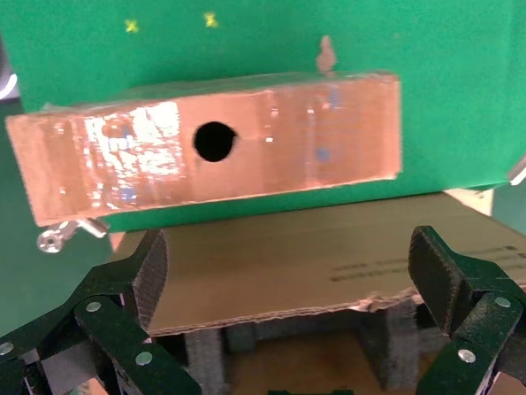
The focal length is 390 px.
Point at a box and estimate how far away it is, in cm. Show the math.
Location: (253, 136)
Endpoints: (19, 166), (399, 115)
Apparent span = √((399 - 19)² + (166 - 115)²) = 383 px
True span ≈ 17.0 cm
Distance from the camera = focal length × true span / apparent span = 390 × 17.0 / 383 = 17.3 cm
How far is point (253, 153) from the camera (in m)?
0.17
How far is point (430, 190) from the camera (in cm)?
42.8
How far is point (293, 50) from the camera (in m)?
0.37
